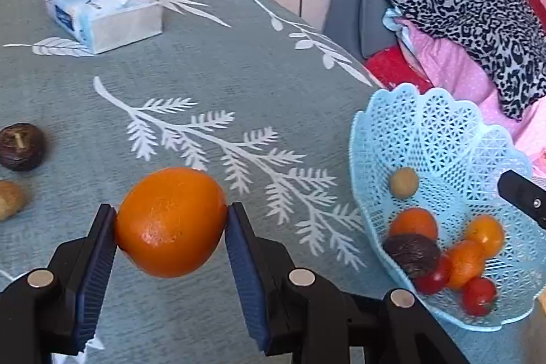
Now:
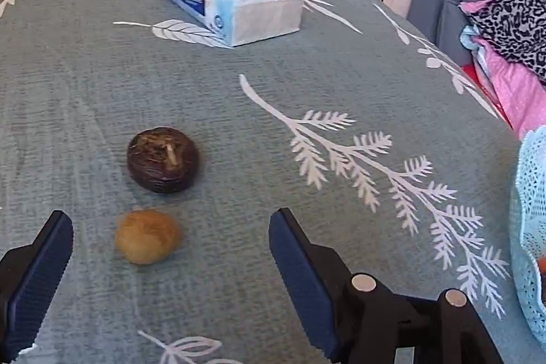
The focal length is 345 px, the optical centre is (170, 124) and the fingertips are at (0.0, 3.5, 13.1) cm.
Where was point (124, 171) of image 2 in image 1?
out of view
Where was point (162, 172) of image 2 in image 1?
[14, 154]
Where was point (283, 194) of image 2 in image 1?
[114, 166]
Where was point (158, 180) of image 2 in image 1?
[12, 161]
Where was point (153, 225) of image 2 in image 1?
out of view
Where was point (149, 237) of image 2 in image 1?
out of view
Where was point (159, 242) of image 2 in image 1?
[4, 201]
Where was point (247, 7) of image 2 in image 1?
[103, 20]
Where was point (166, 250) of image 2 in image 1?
[10, 207]
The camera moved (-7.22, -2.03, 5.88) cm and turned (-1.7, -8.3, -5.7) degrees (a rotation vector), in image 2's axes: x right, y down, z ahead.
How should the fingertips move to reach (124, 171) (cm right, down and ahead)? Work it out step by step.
Same point in image 1: out of view, so can't triangulate
Depth by eye ≈ 19.5 cm
Right of the camera = (x - centre x) * depth / focal length = (124 - 170) * 19.5 / 345 = -2.6 cm
Down from the camera = (y - centre y) * depth / focal length = (171 - 124) * 19.5 / 345 = 2.7 cm
From the fingertips = (right, down, depth) - fingertips = (-2.6, 2.7, 19.5) - (0.0, 3.5, 13.1) = (-2.6, -0.8, 6.4) cm
Would closing now pinch that exact spot? no
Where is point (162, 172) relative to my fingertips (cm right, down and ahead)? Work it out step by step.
Same point in image 1: (14, 154)
Lens distortion: too large to triangulate
Depth by eye ≈ 17.4 cm
Right of the camera = (x - centre x) * depth / focal length = (162 - 170) * 17.4 / 345 = -0.4 cm
Down from the camera = (y - centre y) * depth / focal length = (172 - 124) * 17.4 / 345 = 2.4 cm
From the fingertips = (right, down, depth) - fingertips = (-0.4, 2.4, 17.4) - (0.0, 3.5, 13.1) = (-0.4, -1.1, 4.3) cm
Would closing now pinch that exact spot? no
